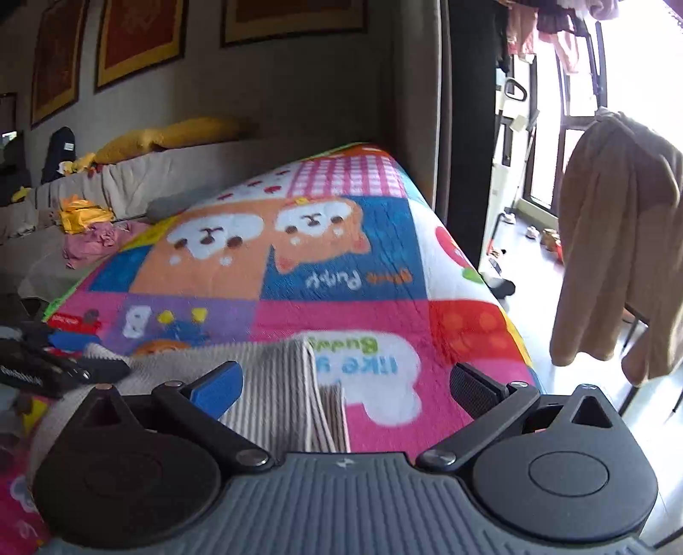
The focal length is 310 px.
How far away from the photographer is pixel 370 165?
54.5 cm

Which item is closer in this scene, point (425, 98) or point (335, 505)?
point (335, 505)

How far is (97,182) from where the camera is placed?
46.51 inches

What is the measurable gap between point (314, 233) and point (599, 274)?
81.1cm

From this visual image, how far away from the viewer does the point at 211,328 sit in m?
0.323

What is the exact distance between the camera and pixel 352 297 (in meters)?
0.355

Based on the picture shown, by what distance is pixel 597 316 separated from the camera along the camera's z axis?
0.736 meters

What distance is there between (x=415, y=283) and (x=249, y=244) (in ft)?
0.707

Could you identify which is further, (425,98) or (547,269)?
(547,269)

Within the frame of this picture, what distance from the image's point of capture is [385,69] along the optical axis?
111.0 cm

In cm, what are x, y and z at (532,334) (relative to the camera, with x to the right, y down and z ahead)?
(87.1, 21.0, 129.2)

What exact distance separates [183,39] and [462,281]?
1.694 meters

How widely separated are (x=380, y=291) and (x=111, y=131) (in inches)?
73.52

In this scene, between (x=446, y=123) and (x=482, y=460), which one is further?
(x=446, y=123)

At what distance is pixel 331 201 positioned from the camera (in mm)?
452

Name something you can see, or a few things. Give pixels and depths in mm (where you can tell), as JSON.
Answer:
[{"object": "brown towel", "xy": [618, 243]}, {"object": "striped garment", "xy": [265, 384]}, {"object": "cartoon blanket", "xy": [341, 278], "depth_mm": 371}, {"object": "yellow cushion", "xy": [170, 136], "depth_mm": 1090}]

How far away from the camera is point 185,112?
123.3 centimetres

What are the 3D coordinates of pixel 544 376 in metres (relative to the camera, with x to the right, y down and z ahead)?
(0.782, 0.344, 1.043)
